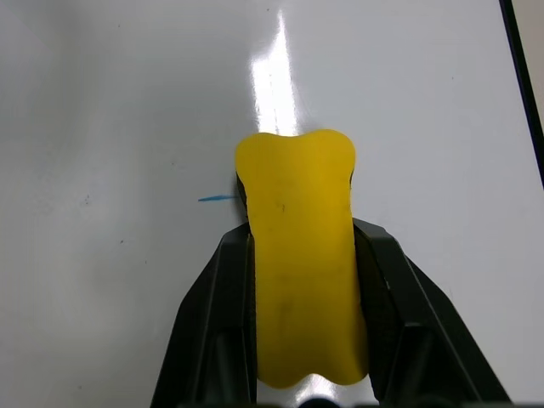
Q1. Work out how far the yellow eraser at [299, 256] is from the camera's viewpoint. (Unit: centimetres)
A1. The yellow eraser at [299, 256] sits about 8.3 centimetres away.

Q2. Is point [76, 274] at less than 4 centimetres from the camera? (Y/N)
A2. N.

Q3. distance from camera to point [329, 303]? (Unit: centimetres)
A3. Approximately 7.9 centimetres.

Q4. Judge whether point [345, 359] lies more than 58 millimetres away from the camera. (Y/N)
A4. Y.

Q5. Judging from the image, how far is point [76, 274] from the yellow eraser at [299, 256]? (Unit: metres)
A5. Somewhere around 0.075 metres.

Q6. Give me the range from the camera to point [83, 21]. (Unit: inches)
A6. Roughly 4.6 inches from the viewpoint.

